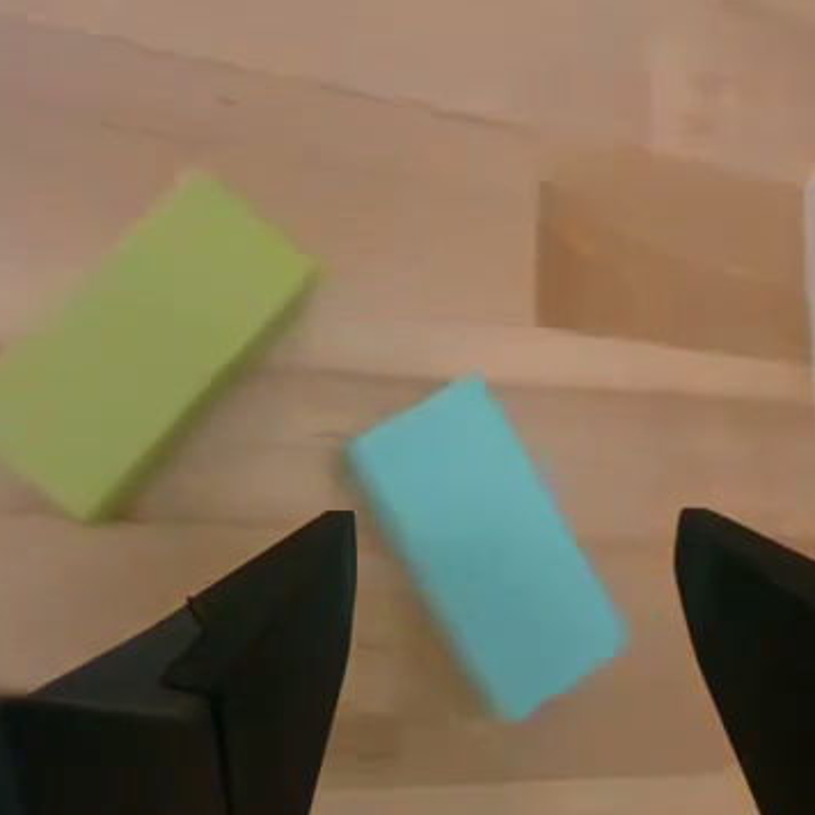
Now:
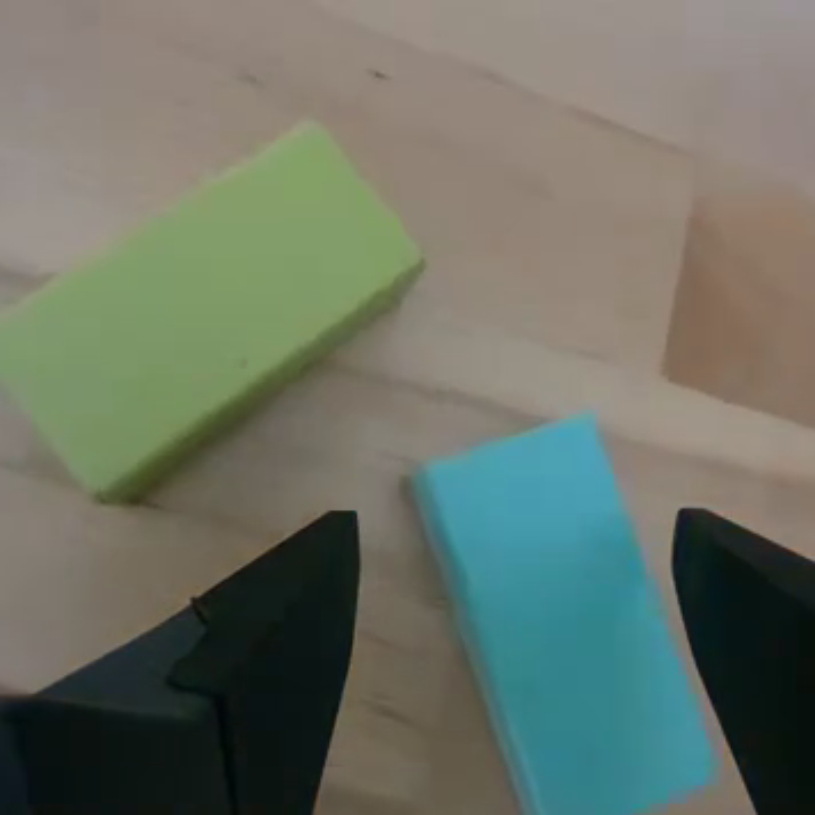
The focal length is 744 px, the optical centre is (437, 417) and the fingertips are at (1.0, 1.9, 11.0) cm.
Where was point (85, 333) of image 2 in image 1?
[48, 388]
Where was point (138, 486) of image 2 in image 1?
[118, 505]
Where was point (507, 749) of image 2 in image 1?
[464, 663]
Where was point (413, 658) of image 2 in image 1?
[372, 600]
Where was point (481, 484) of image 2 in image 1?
[403, 449]
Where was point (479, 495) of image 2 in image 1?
[404, 460]
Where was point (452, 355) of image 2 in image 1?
[353, 340]
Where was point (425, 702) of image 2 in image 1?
[390, 634]
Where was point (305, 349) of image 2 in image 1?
[229, 364]
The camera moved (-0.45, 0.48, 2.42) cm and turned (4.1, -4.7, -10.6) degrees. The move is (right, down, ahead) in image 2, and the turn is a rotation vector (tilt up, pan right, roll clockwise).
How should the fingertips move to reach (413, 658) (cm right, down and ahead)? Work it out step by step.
In image 1: (372, 600)
Lens distortion: small
Without the rotation = (372, 600) rotated by (-4.1, 4.7, 10.6) degrees = (394, 646)
Disparity in x = 394 - 413 = -19 px
Pixels from centre = 394 - 437 = -43 px
Depth = (focal length · move right - pixels from centre · move ahead) / disparity = (744 · (-0.45) - (-43) · 2.42) / (-19) = (-334.8 - (-104.06)) / (-19) = -230.74 / (-19) = 12.1 cm
Right of the camera = (x - centre x) · depth / focal length = (413 - 437) · 12.1 / 744 = -0.4 cm
Down from the camera = (y - centre y) · depth / focal length = (658 - 417) · 12.1 / 744 = 3.9 cm
Offset = (right, down, depth) - fingertips = (-0.4, 3.9, 12.1) - (1.0, 1.9, 11.0) = (-1.4, 2.0, 1.1) cm
Between the fingers? no
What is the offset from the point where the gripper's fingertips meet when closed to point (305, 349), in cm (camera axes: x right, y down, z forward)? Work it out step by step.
In image 1: (229, 364)
Lens distortion: small
Without the rotation = (229, 364) rotated by (-4.1, 4.7, 10.6) degrees = (302, 387)
Disparity in y = 387 - 349 = 38 px
Pixels from centre = 387 - 417 = -30 px
Depth = (focal length · move down - pixels from centre · move ahead) / disparity = (744 · 0.48 - (-30) · 2.42) / 38 = (357.12 - (-72.6)) / 38 = 429.72 / 38 = 11.3 cm
Right of the camera = (x - centre x) · depth / focal length = (305 - 437) · 11.3 / 744 = -2.0 cm
Down from the camera = (y - centre y) · depth / focal length = (349 - 417) · 11.3 / 744 = -1.0 cm
Offset = (right, down, depth) - fingertips = (-2.0, -1.0, 11.3) - (1.0, 1.9, 11.0) = (-3.0, -2.9, 0.3) cm
Between the fingers? no
